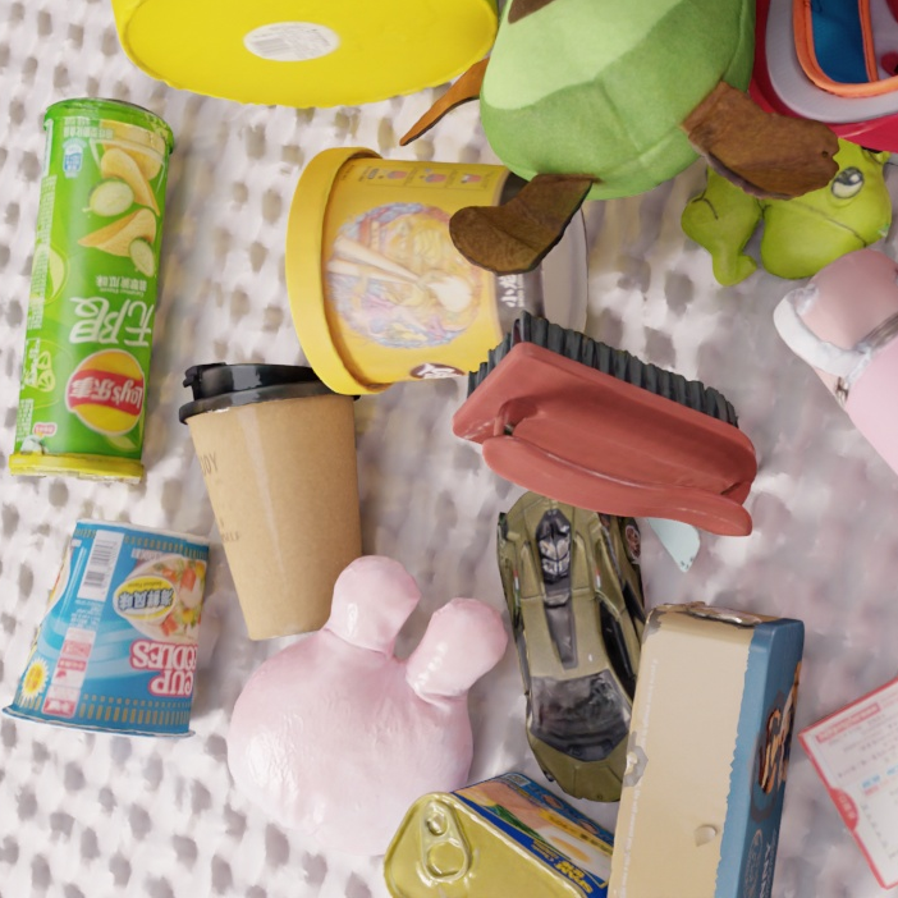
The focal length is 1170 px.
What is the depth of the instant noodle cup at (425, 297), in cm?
56.0
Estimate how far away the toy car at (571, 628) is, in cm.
57.4
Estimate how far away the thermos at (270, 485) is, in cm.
61.8
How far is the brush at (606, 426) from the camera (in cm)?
52.8
